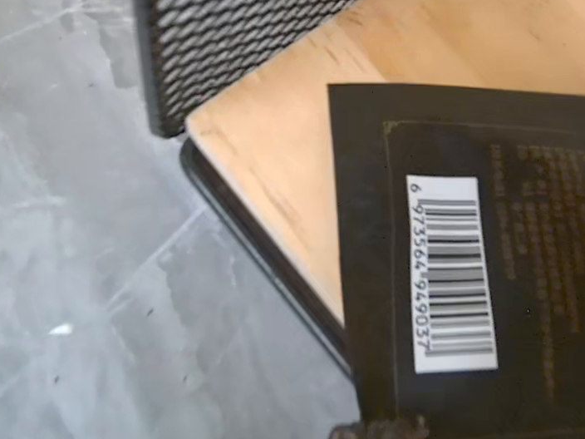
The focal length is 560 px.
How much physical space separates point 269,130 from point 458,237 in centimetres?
4.6

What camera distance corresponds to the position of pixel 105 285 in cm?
12.2

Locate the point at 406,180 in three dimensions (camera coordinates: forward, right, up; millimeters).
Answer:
(118, 25, 8)

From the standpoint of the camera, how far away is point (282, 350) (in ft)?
0.402

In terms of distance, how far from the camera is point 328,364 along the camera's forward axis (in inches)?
4.85

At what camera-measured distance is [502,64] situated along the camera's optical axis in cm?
14.2

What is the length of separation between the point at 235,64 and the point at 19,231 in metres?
0.054

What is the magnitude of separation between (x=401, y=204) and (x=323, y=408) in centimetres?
4.2

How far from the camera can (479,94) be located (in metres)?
0.128

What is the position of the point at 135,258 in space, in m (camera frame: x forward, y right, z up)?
(0.124, -0.032, -0.007)

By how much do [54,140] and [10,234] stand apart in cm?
2.1

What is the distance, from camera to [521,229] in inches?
4.65

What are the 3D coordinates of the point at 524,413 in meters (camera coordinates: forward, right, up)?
(0.108, 0.045, -0.034)

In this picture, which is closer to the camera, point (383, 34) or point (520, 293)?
point (520, 293)

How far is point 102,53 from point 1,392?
0.070 m

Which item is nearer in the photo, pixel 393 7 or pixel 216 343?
pixel 216 343

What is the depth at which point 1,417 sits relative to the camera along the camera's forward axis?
0.374ft

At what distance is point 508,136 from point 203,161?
71 millimetres

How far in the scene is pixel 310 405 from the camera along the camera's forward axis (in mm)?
121

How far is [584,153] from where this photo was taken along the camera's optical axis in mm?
128
